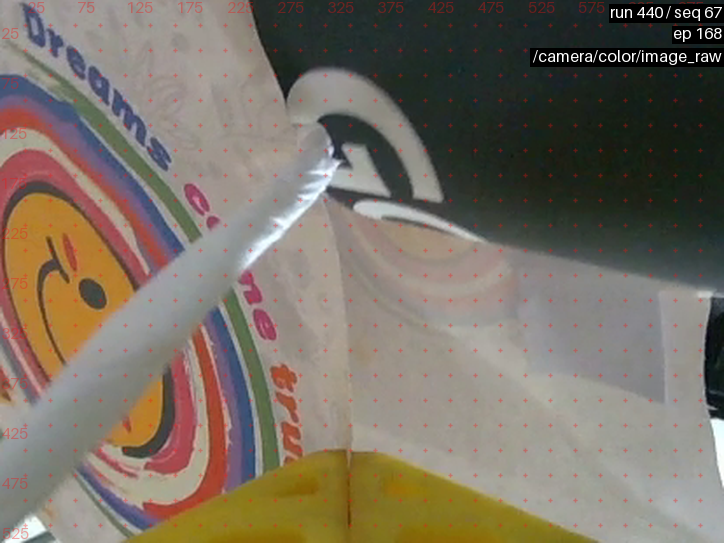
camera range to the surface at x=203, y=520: 7 centimetres
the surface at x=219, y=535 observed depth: 7 centimetres
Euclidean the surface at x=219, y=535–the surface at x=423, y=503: 2 centimetres
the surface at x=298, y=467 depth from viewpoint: 9 centimetres
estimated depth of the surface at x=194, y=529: 7 centimetres
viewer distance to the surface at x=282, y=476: 8 centimetres
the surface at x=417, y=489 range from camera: 8 centimetres
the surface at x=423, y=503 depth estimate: 8 centimetres
